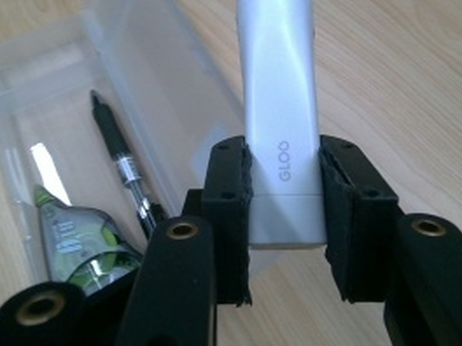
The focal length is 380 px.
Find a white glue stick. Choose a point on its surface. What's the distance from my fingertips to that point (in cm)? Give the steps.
Where the fingertips would meet: at (279, 161), depth ≈ 11.2 cm
White glue stick: at (277, 95), depth ≈ 10.2 cm
Forward = object depth − fingertip depth = 10.2 − 11.2 = -1.0 cm
Right of the fingertips ≈ -0.1 cm
Down from the fingertips ≈ -1.8 cm
Total distance = √(forward² + right² + down²) = √((-1.0)² + (-0.1)² + (-1.8)²) = 2.1 cm
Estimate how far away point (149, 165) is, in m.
0.225
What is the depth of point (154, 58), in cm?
26.2
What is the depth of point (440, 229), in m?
0.069
